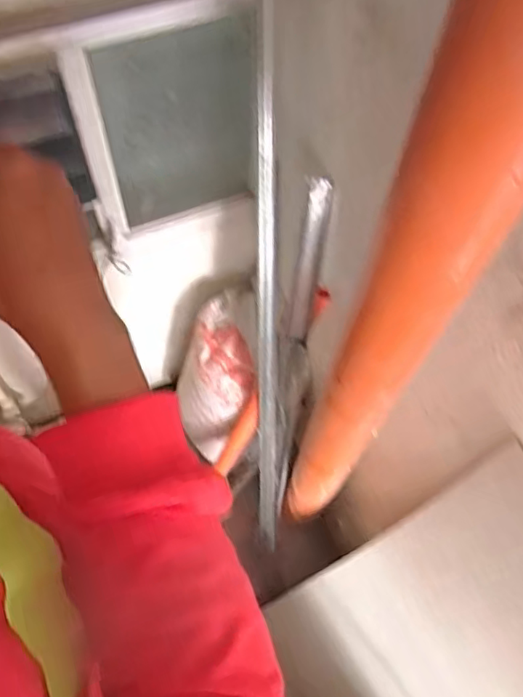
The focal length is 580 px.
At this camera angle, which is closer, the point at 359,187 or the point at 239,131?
the point at 359,187

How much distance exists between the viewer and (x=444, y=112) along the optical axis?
396mm

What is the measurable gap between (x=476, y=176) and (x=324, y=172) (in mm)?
601

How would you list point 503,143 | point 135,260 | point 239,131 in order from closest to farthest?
point 503,143, point 239,131, point 135,260

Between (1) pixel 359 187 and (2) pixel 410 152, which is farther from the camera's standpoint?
(1) pixel 359 187

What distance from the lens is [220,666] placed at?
0.798ft

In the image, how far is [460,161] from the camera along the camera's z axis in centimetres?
40.8

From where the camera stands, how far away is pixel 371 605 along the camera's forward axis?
1257 mm

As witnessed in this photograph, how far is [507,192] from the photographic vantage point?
1.307ft

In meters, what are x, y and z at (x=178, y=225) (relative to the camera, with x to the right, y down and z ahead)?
(-0.181, -0.266, 1.256)

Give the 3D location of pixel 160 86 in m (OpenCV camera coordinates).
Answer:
(-0.178, -0.464, 1.028)

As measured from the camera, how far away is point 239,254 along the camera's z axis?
1.426 meters

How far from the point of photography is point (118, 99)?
104.7 centimetres

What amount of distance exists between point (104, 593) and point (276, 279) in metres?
0.938

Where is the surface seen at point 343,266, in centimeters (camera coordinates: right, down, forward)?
(14.9, -15.0, 106.1)

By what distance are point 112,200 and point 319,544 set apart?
111.3 centimetres

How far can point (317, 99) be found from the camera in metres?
0.897

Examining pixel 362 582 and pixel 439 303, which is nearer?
pixel 439 303

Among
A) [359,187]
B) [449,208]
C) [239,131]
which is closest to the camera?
[449,208]

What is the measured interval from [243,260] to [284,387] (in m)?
0.371

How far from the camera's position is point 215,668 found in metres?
0.242

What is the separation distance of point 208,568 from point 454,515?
2.362ft

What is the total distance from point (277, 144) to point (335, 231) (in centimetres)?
17.7
